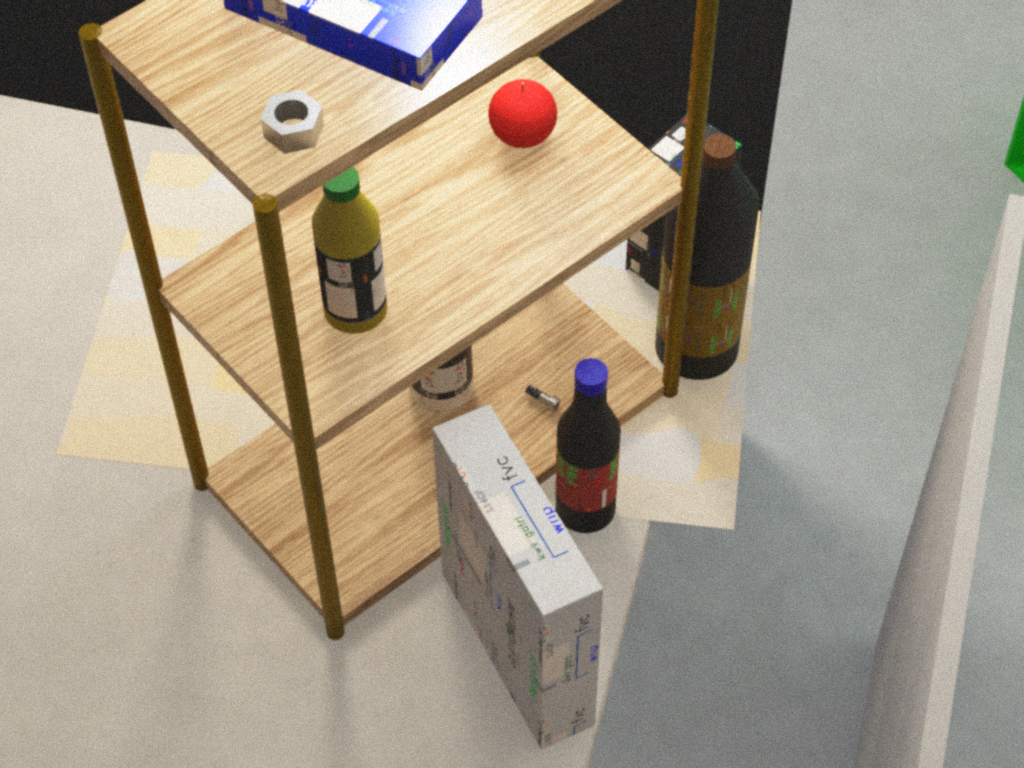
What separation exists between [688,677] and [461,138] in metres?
1.175

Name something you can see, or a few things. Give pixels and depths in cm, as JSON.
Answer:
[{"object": "nut", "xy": [288, 111], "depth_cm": 143.8}, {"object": "bottle", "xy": [349, 256], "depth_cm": 162.9}]

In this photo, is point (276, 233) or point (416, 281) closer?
point (276, 233)

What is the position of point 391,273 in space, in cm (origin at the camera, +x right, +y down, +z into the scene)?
(-10.5, -9.7, 175.2)

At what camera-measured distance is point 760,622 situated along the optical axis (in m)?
2.838

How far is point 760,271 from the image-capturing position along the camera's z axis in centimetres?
320.5

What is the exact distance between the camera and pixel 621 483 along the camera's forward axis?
6.584ft

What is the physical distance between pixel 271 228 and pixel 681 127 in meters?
0.743

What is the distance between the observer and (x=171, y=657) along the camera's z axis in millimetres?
1898

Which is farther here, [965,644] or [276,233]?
[965,644]

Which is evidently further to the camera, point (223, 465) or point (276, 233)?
point (223, 465)

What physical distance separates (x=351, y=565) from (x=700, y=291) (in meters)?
0.431

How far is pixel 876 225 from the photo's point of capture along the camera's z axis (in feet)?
10.689

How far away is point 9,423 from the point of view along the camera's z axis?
2055mm

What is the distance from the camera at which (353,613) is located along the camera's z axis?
6.273 feet

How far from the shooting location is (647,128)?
2.535 m

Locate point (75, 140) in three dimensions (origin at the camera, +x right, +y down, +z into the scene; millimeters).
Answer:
(-496, -277, 2280)

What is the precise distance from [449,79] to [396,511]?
614 millimetres
